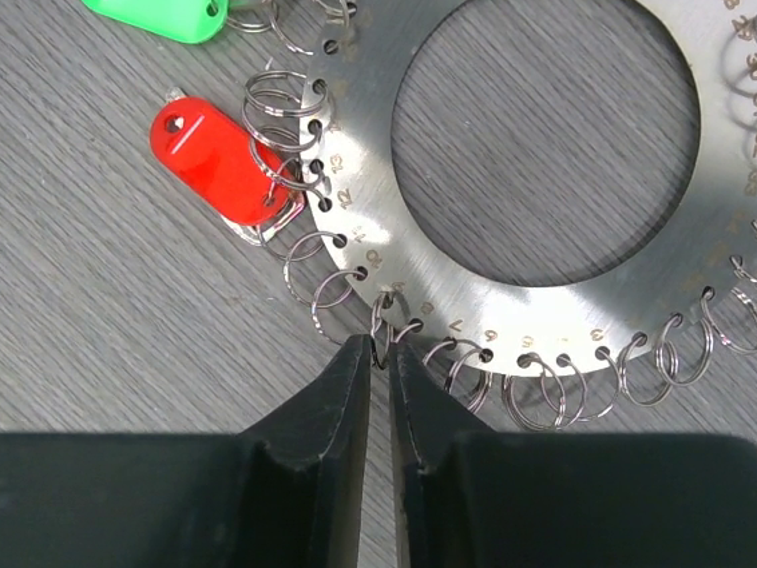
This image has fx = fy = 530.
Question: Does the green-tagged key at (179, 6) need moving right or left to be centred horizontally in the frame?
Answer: Right

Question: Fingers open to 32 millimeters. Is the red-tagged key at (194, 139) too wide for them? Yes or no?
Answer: No

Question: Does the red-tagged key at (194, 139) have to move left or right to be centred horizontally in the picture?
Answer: Right

